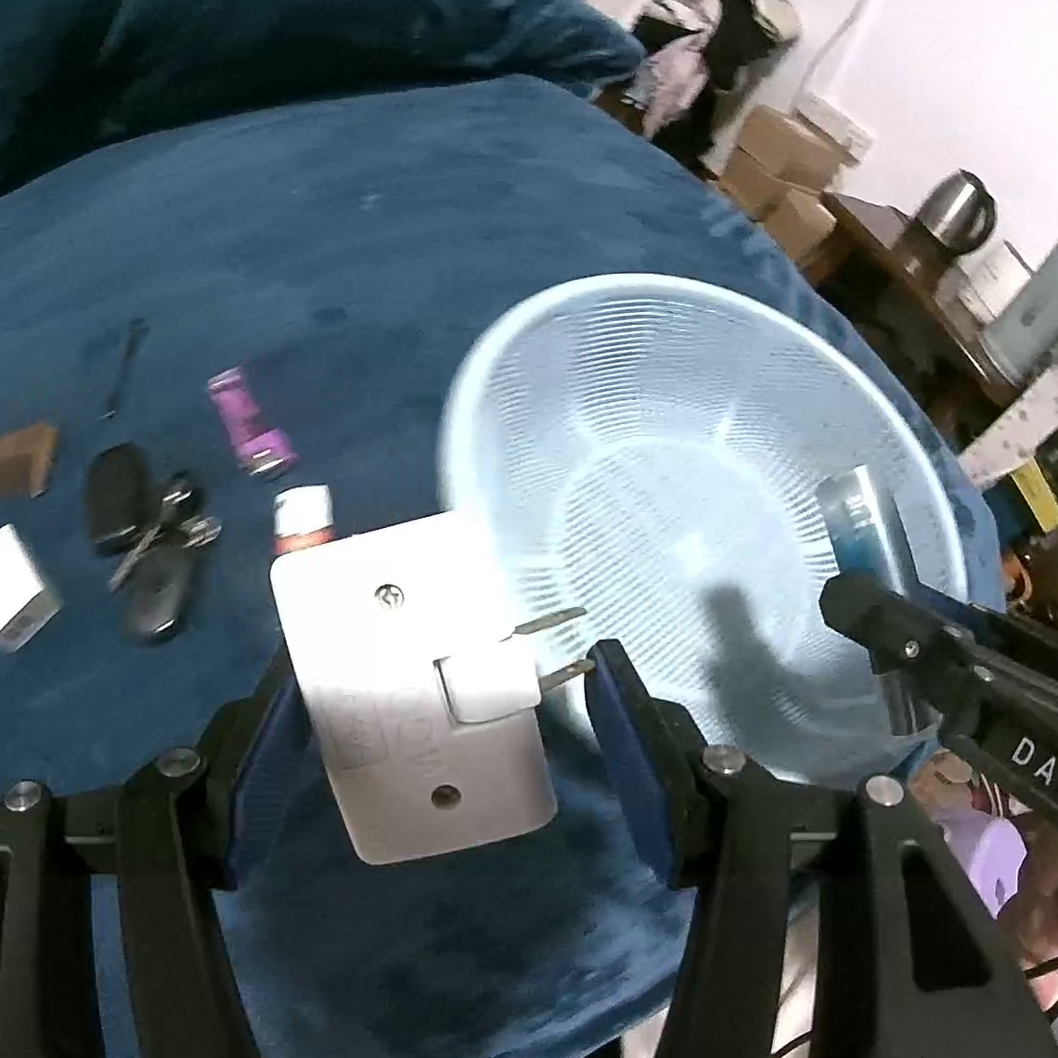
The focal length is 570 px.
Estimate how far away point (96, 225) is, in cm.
38.4
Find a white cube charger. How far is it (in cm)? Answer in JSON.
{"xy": [4, 587], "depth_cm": 21.0}
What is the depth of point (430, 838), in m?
0.093
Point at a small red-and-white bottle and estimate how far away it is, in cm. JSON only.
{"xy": [303, 520], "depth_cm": 26.2}
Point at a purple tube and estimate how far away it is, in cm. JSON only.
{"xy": [250, 421], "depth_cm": 28.8}
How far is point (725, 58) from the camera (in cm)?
107.4
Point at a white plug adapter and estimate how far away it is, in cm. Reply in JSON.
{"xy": [416, 705], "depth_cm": 9.7}
